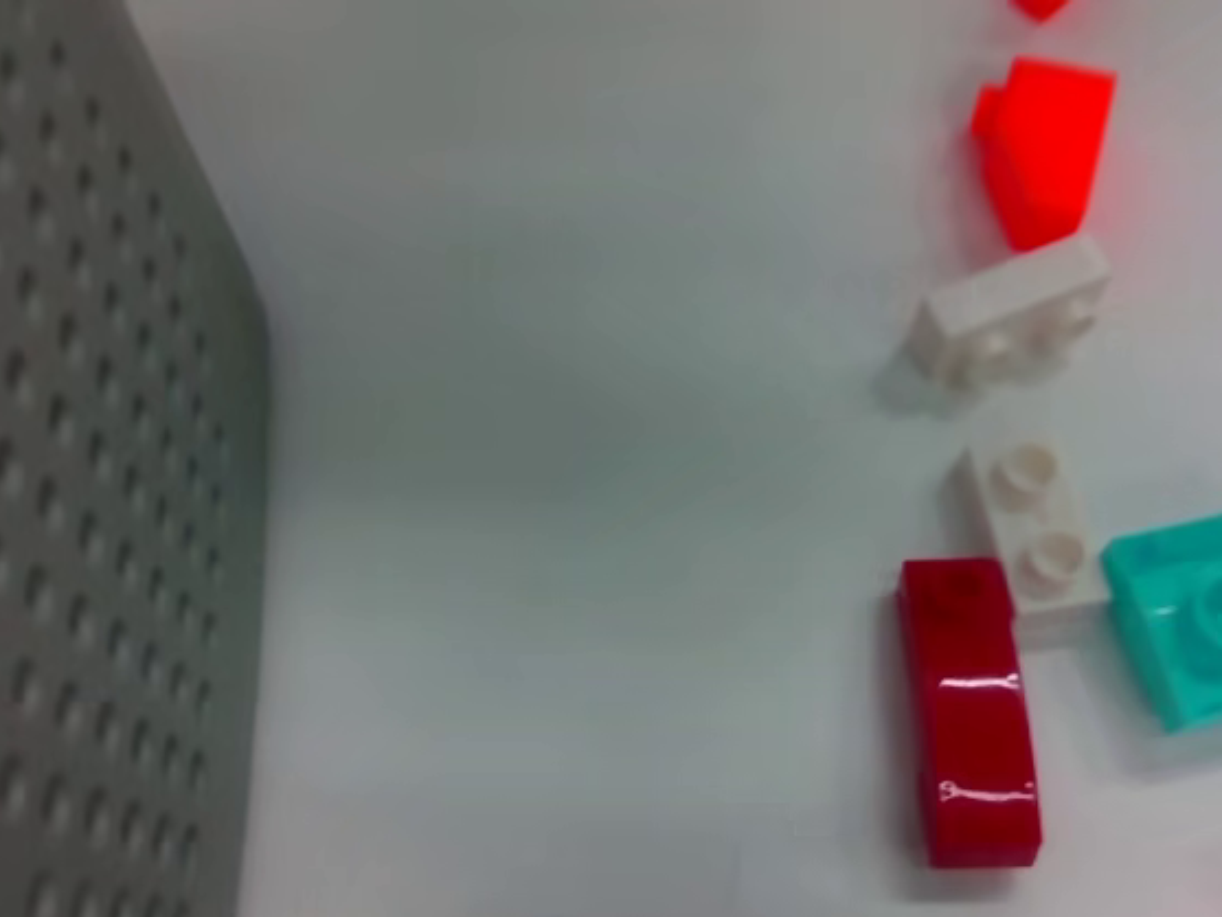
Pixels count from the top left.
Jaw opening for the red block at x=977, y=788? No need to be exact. roughly 16 mm
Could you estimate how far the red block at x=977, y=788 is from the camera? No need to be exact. I'd estimate 206 mm.
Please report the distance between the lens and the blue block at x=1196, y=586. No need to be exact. 219 mm.
